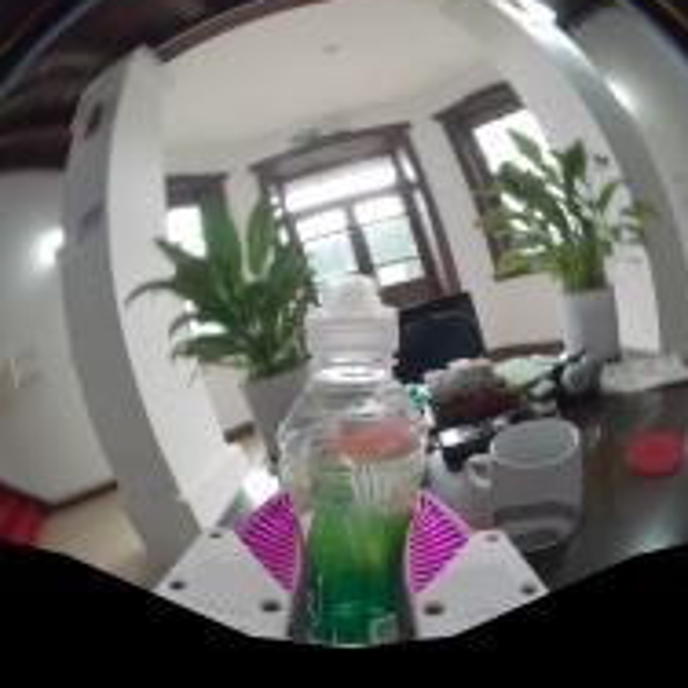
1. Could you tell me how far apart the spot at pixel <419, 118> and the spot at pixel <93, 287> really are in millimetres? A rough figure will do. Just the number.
3768
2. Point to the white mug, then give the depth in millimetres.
<528, 477>, 190 millimetres
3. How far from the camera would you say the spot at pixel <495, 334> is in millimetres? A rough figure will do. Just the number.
3386
